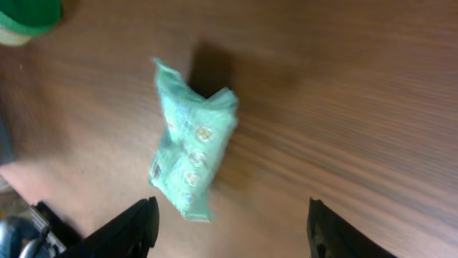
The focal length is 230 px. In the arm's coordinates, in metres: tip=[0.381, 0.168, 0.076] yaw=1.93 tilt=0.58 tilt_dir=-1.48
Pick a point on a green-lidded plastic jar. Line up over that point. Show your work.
Green-lidded plastic jar: pixel (29, 16)
Spot straight below the gripper: (290, 150)
Offset right in the image ≈ -0.283 m
Offset up in the image ≈ 0.105 m
Image right, in the arm's axes = (cos(yaw), sin(yaw)) = (cos(1.93), sin(1.93)) = (-0.352, 0.936)
Image up, in the arm's axes = (-sin(yaw), cos(yaw)) = (-0.936, -0.352)
Move = offset right · image right + offset up · image up = -0.283 · (-0.352, 0.936) + 0.105 · (-0.936, -0.352) = (0.001, -0.302) m
Target = tip + move = (0.381, 0.168) + (0.001, -0.302) = (0.382, -0.134) m
Distance to move = √(0.001² + (-0.302)²) = 0.302 m
Lined up before moving (within 0.02 m)? 0.302 ≥ 0.02, so no
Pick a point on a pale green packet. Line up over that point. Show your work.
Pale green packet: pixel (201, 119)
Spot straight below the gripper: (290, 150)
Offset right in the image ≈ -0.042 m
Offset up in the image ≈ 0.027 m
Image right, in the arm's axes = (cos(yaw), sin(yaw)) = (cos(1.93), sin(1.93)) = (-0.352, 0.936)
Image up, in the arm's axes = (-sin(yaw), cos(yaw)) = (-0.936, -0.352)
Move = offset right · image right + offset up · image up = -0.042 · (-0.352, 0.936) + 0.027 · (-0.936, -0.352) = (-0.010, -0.049) m
Target = tip + move = (0.381, 0.168) + (-0.010, -0.049) = (0.371, 0.119) m
Distance to move = √((-0.010)² + (-0.049)²) = 0.050 m
Lined up before moving (within 0.02 m)? 0.050 ≥ 0.02, so no
